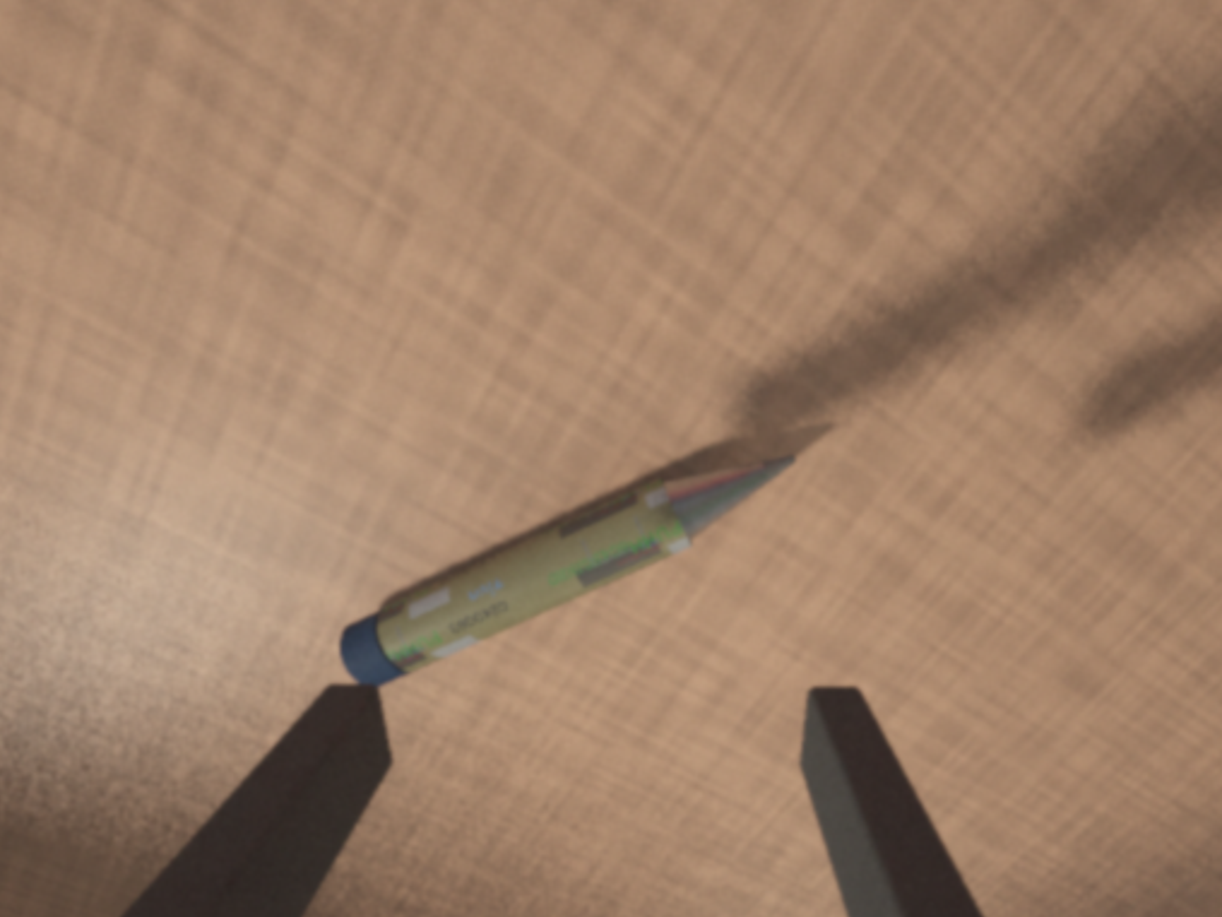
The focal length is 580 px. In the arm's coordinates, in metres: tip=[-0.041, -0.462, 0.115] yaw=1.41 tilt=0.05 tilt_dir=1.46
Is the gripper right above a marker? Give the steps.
Marker: at (547, 571)
Going straight down, the gripper lands at: (608, 569)
Error right in the image ≈ -0.013 m
Error up in the image ≈ 0.007 m
Image right, in the arm's axes = (cos(yaw), sin(yaw)) = (cos(1.41), sin(1.41)) = (0.160, 0.987)
Image up, in the arm's axes = (-sin(yaw), cos(yaw)) = (-0.987, 0.160)
Move = error right * image right + error up * image up = -0.013 * (0.160, 0.987) + 0.007 * (-0.987, 0.160) = (-0.009, -0.012) m
Goal = tip + move = (-0.041, -0.462) + (-0.009, -0.012) = (-0.050, -0.474) m
Distance to move = sqrt((-0.009)^2 + (-0.012)^2) = 0.015 m
Lined up (within 0.02 m)? 0.015 < 0.02, so yes
